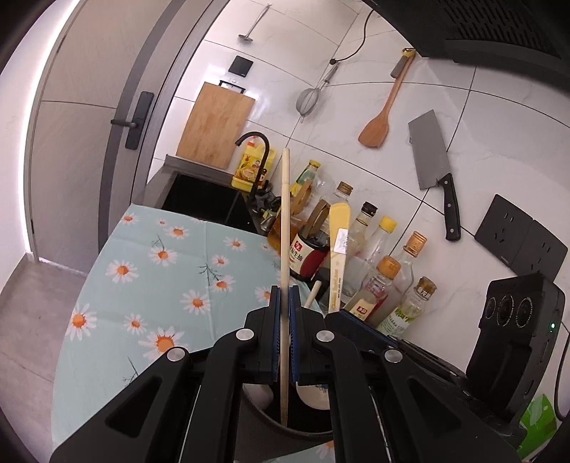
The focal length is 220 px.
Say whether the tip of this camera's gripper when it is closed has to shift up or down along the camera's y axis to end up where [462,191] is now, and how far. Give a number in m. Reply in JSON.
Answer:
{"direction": "up", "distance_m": 0.120}

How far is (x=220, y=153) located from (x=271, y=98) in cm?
35.6

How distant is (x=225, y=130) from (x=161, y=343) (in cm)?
90.6

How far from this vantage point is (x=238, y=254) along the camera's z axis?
531mm

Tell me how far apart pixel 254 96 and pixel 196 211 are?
23.56 inches

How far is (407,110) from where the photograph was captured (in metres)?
0.43

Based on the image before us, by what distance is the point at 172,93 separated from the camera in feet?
2.38

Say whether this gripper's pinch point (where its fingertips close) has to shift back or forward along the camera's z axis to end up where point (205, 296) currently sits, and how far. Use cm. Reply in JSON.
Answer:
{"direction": "forward", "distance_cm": 23.3}

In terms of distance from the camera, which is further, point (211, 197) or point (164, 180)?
point (211, 197)

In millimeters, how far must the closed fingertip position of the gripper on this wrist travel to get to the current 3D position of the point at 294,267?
415

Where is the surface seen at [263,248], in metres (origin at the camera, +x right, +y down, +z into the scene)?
(-0.065, 0.028, 0.618)

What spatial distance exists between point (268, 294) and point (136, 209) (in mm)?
405

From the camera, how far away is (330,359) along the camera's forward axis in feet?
0.23

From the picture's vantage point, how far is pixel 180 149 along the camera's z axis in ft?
2.81

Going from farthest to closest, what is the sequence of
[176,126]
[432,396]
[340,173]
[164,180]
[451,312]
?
[176,126] → [164,180] → [340,173] → [451,312] → [432,396]

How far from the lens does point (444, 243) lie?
1.066ft

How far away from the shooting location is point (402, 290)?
1.096 ft

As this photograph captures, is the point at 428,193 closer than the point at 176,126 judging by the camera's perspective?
Yes

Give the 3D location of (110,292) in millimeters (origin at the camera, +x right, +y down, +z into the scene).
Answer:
(-275, 84, 256)

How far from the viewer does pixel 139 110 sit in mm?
707

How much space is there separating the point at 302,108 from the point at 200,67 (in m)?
0.51

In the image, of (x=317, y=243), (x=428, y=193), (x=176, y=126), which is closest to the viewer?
(x=428, y=193)

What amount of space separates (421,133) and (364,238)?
27.6 centimetres

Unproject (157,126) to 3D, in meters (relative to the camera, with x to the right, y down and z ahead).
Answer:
(-0.586, -0.508, 0.785)

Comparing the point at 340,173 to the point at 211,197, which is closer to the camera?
the point at 340,173

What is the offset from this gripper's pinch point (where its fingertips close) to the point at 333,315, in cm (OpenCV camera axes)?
(3.2, 1.7, 0.8)

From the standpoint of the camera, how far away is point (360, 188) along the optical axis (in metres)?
0.55
